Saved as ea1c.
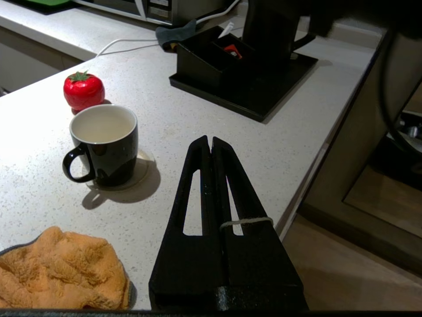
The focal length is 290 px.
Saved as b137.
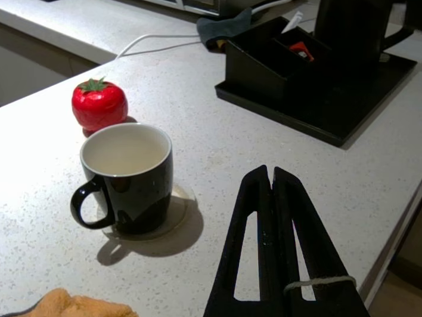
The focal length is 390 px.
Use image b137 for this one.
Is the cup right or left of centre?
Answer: left
